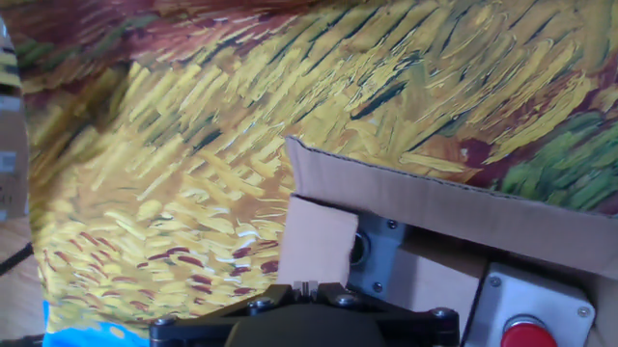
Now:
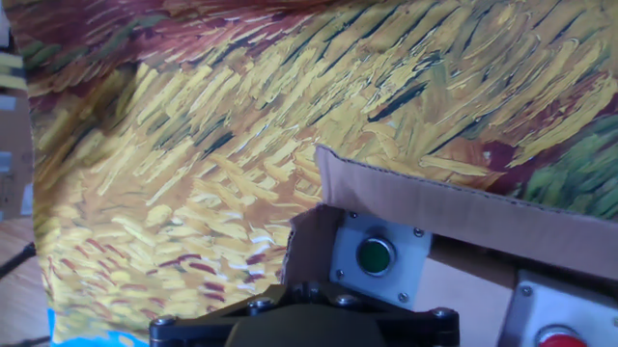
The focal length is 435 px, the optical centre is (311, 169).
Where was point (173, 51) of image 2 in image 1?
[164, 51]
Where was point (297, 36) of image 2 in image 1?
[283, 36]
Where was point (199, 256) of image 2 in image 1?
[187, 250]
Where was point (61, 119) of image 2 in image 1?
[55, 115]
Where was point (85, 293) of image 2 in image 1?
[78, 285]
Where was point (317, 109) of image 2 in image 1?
[301, 107]
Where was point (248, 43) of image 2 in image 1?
[236, 43]
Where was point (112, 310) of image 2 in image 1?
[103, 302]
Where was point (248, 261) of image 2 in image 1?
[234, 255]
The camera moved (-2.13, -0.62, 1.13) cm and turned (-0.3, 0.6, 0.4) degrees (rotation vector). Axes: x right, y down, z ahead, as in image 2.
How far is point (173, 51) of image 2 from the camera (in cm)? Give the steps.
In image 1: (164, 51)
Lens distortion: small
Without the rotation = (164, 51) rotated by (0.3, -0.6, -0.4) degrees = (158, 49)
Disparity in x = 158 - 173 = -15 px
Pixels from centre = 158 - 311 = -153 px
Depth = (focal length * move right - pixels from centre * move ahead) / disparity = (435 * (-2.13) - (-153) * 1.13) / (-15) = (-926.55 - (-172.89)) / (-15) = -753.66 / (-15) = 50.2 cm
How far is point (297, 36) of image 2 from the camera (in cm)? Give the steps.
In image 1: (283, 36)
Lens distortion: small
Without the rotation = (283, 36) rotated by (0.3, -0.6, -0.4) degrees = (277, 34)
Disparity in x = 277 - 297 = -20 px
Pixels from centre = 277 - 311 = -34 px
Depth = (focal length * move right - pixels from centre * move ahead) / disparity = (435 * (-2.13) - (-34) * 1.13) / (-20) = (-926.55 - (-38.42)) / (-20) = -888.13 / (-20) = 44.4 cm
